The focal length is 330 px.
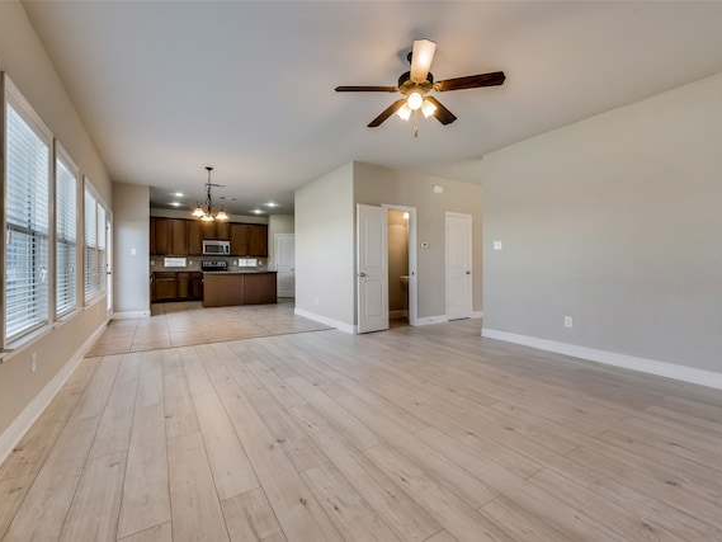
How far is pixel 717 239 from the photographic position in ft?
9.24

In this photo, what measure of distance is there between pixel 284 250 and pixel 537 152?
8.04 metres

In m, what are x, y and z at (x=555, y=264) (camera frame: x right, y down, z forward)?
(2.32, -0.07, 3.92)

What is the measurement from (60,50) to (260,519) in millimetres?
3424

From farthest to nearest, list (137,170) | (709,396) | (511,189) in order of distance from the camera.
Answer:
(137,170), (511,189), (709,396)

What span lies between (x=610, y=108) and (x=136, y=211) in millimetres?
7617

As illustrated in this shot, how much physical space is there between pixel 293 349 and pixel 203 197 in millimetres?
5558

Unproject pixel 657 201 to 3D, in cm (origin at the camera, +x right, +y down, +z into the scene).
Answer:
(283, -66, 314)

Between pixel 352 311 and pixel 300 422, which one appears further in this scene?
pixel 352 311

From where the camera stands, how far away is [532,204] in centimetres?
417

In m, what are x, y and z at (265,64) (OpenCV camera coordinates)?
(-0.76, -1.64, 2.60)

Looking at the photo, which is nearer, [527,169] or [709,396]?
[709,396]

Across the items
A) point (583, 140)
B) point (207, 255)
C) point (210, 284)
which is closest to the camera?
point (583, 140)

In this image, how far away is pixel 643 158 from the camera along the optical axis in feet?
10.5

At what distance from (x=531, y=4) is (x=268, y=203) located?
7.56 metres

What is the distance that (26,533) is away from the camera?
126cm

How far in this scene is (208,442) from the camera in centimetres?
193

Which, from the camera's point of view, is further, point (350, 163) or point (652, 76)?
point (350, 163)

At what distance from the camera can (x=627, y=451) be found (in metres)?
1.85

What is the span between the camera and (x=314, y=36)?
2281mm

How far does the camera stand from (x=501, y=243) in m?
4.54

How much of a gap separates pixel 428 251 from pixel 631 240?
2.91m

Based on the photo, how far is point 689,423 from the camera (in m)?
2.18
